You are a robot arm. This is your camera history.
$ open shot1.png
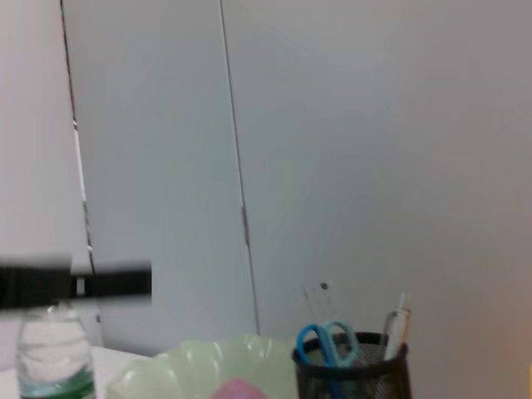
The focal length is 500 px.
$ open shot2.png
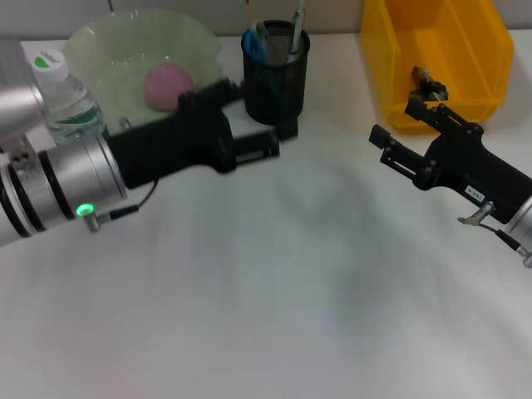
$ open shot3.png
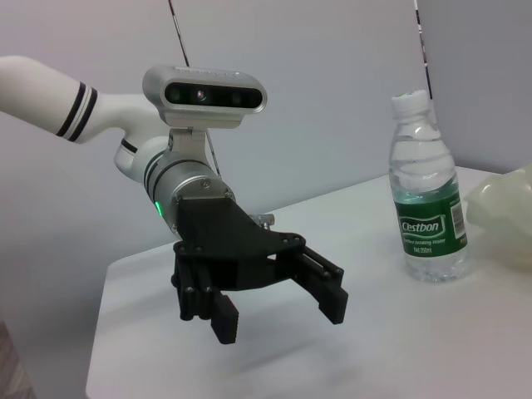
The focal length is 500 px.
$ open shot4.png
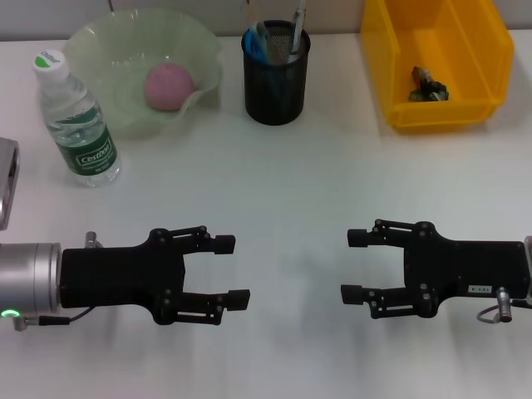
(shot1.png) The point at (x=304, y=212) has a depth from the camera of 556 mm.
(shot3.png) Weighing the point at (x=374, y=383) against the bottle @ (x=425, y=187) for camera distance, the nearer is the point at (x=374, y=383).
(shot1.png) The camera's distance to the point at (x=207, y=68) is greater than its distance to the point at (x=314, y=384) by 305 mm.
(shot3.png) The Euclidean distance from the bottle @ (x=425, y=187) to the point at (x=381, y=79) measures 486 mm.
